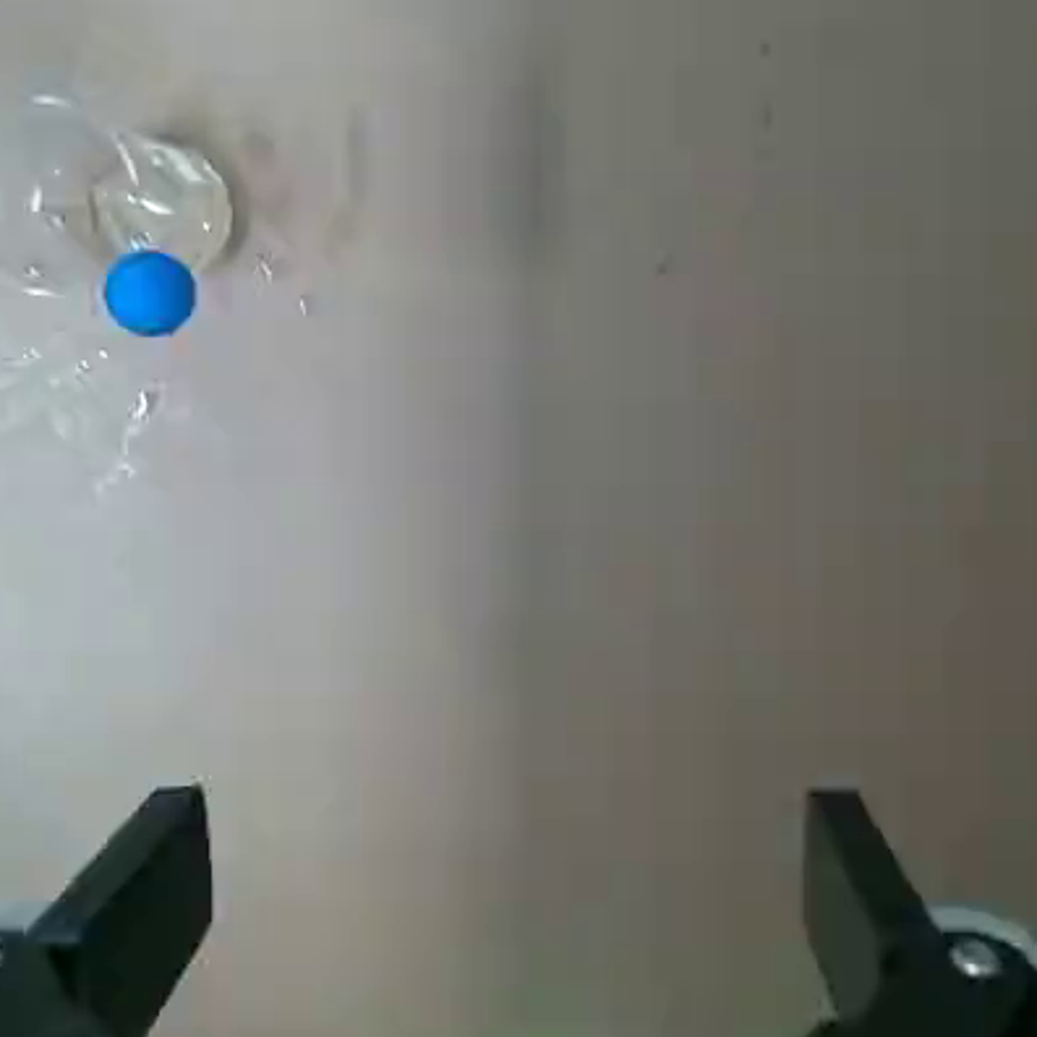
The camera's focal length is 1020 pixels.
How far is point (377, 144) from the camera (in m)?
0.573
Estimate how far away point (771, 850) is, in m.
0.622
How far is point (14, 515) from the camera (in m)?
0.616
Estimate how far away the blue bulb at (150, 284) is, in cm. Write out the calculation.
Actual size ≈ 3.3 cm
Edges: (150, 252), (150, 335)
Apparent size = 335 − 252 = 83 px
Depth = focal length × actual size ÷ apparent size = 1020 × 3.3 ÷ 83 = 40.6 cm
